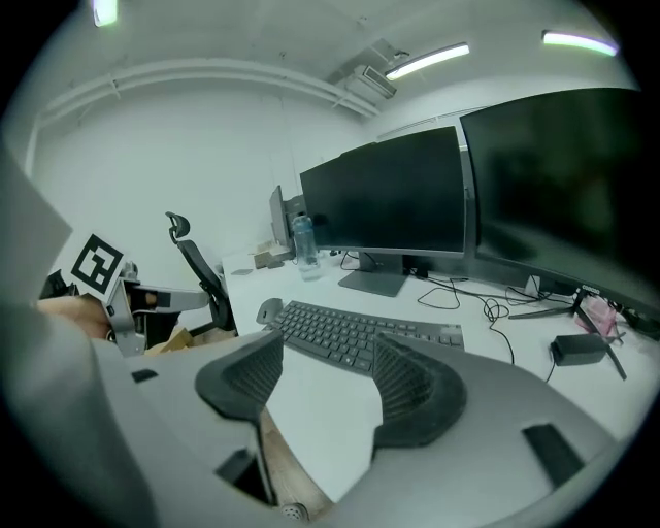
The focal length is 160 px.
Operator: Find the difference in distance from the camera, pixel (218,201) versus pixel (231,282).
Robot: The gap is 64.1 cm.
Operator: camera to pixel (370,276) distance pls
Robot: About 55.1 cm.
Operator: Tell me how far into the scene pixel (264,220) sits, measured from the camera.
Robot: 173.0 cm or so.
